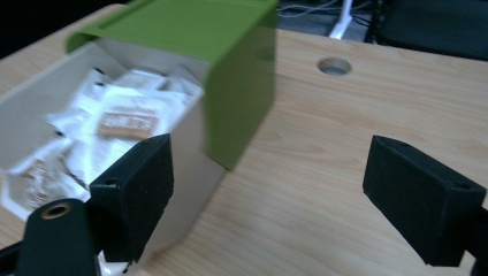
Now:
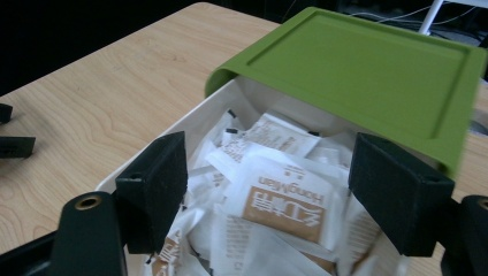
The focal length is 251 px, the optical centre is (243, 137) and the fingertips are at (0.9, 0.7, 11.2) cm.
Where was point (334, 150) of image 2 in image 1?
[177, 83]
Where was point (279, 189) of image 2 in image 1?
[125, 111]
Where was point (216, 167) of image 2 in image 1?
[85, 109]
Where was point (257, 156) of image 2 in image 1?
[113, 95]
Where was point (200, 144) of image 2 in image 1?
[73, 96]
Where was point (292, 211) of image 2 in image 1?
[134, 123]
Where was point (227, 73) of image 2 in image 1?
[85, 36]
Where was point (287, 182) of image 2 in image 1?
[132, 106]
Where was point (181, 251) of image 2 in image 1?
[50, 168]
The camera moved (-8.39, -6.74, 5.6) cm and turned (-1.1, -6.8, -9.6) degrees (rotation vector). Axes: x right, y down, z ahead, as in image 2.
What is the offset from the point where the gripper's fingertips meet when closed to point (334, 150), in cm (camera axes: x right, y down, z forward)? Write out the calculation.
Match in image 1: (177, 83)
Lens distortion: small
Corrected for the turn = (177, 83) rotated by (1.1, 6.8, 9.6) degrees = (218, 72)
Disparity in x = 218 - 334 = -116 px
Pixels from centre = 218 - 243 = -25 px
Depth = (focal length · move right - pixels from centre · move ahead) / disparity = (251 · (-8.39) - (-25) · 5.6) / (-116) = (-2105.89 - (-140)) / (-116) = -1965.89 / (-116) = 16.9 cm
Right of the camera = (x - centre x) · depth / focal length = (334 - 243) · 16.9 / 251 = 6.1 cm
Down from the camera = (y - centre y) · depth / focal length = (150 - 137) · 16.9 / 251 = 0.9 cm
Offset = (right, down, depth) - fingertips = (6.1, 0.9, 16.9) - (0.9, 0.7, 11.2) = (5.2, 0.2, 5.7) cm
If I closed now, would that point be between the fingertips? no
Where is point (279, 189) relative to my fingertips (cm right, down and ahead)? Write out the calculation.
Match in image 1: (125, 111)
Lens distortion: small
Corrected for the turn = (125, 111) rotated by (1.1, 6.8, 9.6) degrees = (165, 91)
Disparity in x = 165 - 279 = -114 px
Pixels from centre = 165 - 243 = -78 px
Depth = (focal length · move right - pixels from centre · move ahead) / disparity = (251 · (-8.39) - (-78) · 5.6) / (-114) = (-2105.89 - (-436.8)) / (-114) = -1669.09 / (-114) = 14.6 cm
Right of the camera = (x - centre x) · depth / focal length = (279 - 243) · 14.6 / 251 = 2.1 cm
Down from the camera = (y - centre y) · depth / focal length = (189 - 137) · 14.6 / 251 = 3.0 cm
Offset = (right, down, depth) - fingertips = (2.1, 3.0, 14.6) - (0.9, 0.7, 11.2) = (1.2, 2.3, 3.4) cm
If I closed now, would that point be between the fingertips? no
